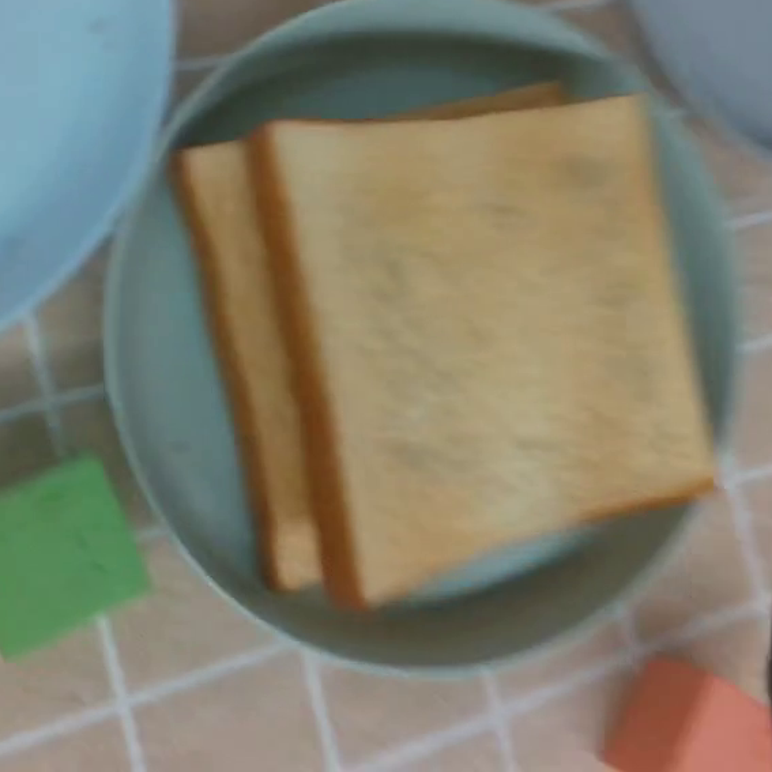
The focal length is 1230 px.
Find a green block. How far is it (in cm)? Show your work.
Position in the image: (45, 549)
Edges: (19, 485), (79, 625)
Apparent size = sqrt((79 - 19)**2 + (625 - 485)**2) = 152 px
True size ~ 3.4 cm
Distance = focal length * true size / apparent size = 1230 * 3.4 / 152 = 27.5 cm
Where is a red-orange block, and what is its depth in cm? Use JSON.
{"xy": [693, 726], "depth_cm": 34.0}
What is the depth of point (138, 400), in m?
0.309
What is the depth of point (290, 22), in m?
0.321
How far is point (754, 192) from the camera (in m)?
0.402
